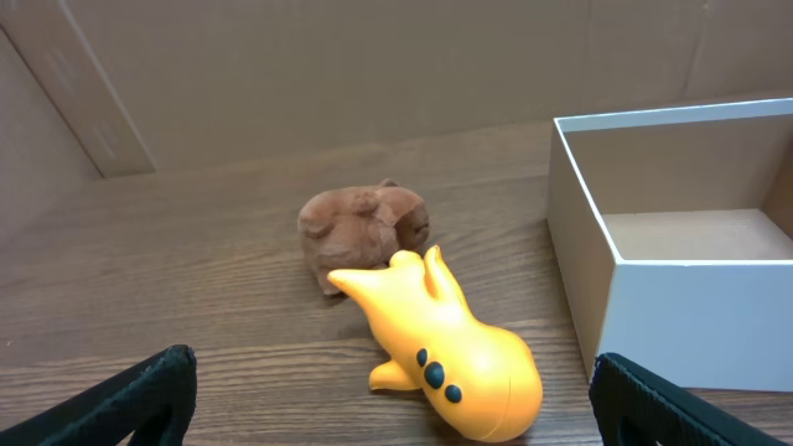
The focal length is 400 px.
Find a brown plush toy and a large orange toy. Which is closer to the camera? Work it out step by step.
Brown plush toy: pixel (364, 222), depth: about 32.7 cm
Large orange toy: pixel (464, 359), depth: about 20.4 cm
Comparison: 20.4 < 32.7
Answer: large orange toy
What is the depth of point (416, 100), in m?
0.579
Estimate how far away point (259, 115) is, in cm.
59.9
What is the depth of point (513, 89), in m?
0.567
